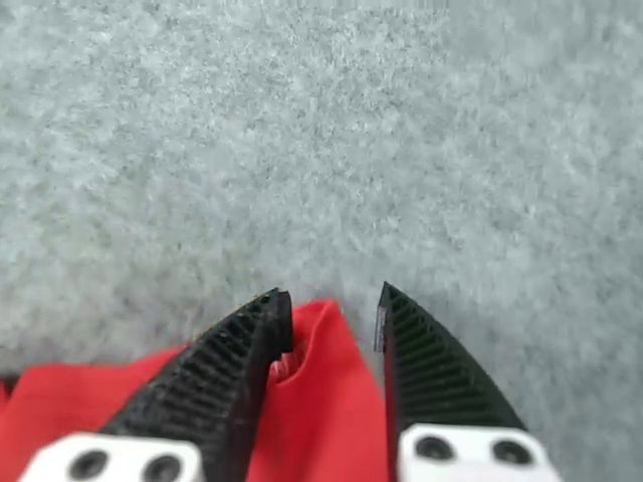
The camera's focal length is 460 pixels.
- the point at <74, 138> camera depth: 0.183 meters
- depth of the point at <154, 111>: 0.185 meters
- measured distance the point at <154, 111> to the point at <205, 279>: 0.072 meters
